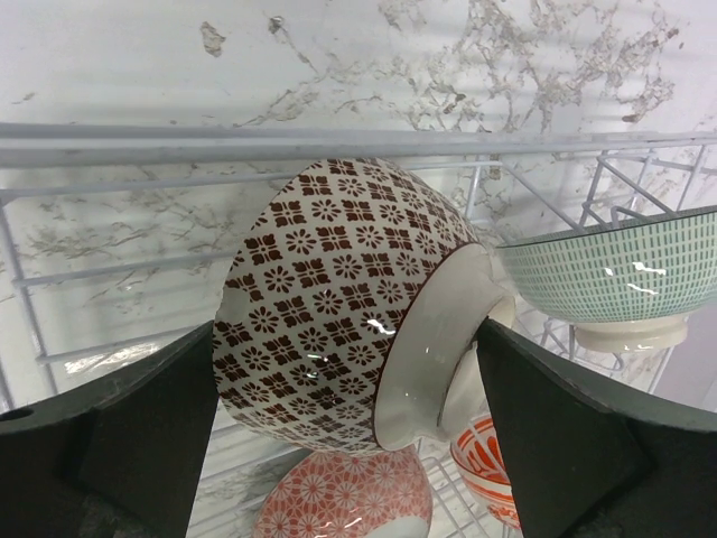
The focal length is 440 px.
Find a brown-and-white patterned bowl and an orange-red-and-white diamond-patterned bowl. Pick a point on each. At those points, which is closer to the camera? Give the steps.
Brown-and-white patterned bowl: at (360, 290), depth: about 12.0 cm
Orange-red-and-white diamond-patterned bowl: at (337, 495), depth: about 22.6 cm
Comparison: 12.0 < 22.6
Closer: brown-and-white patterned bowl
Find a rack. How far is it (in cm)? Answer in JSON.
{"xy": [629, 161], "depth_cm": 33.4}
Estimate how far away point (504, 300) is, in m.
0.139
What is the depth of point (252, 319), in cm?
12.4
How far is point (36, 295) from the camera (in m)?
0.159
